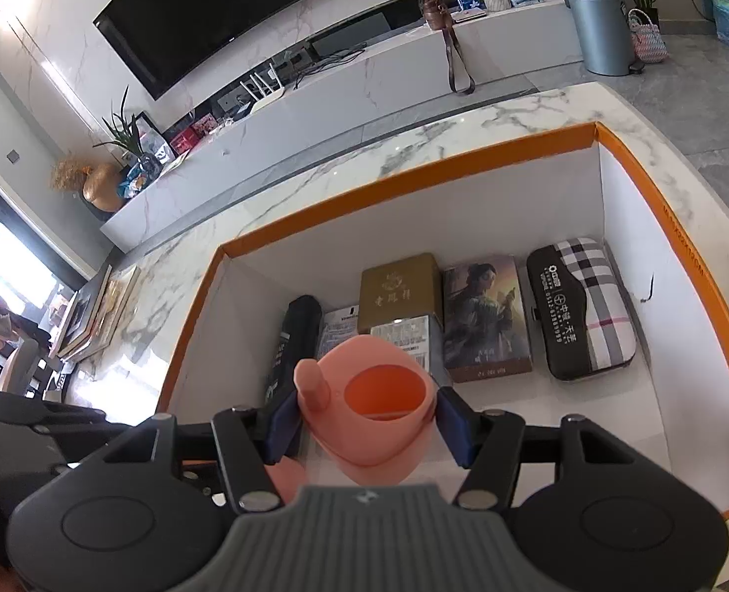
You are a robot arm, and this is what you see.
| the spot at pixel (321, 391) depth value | 11.7 centimetres |
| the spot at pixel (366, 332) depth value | 25.6 centimetres |
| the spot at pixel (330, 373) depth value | 13.2 centimetres |
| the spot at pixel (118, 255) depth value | 241.7 centimetres |
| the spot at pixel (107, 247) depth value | 237.9 centimetres |
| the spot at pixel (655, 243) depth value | 14.1 centimetres |
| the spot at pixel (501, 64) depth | 132.5 centimetres |
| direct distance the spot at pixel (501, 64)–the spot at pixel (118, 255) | 281.6 centimetres |
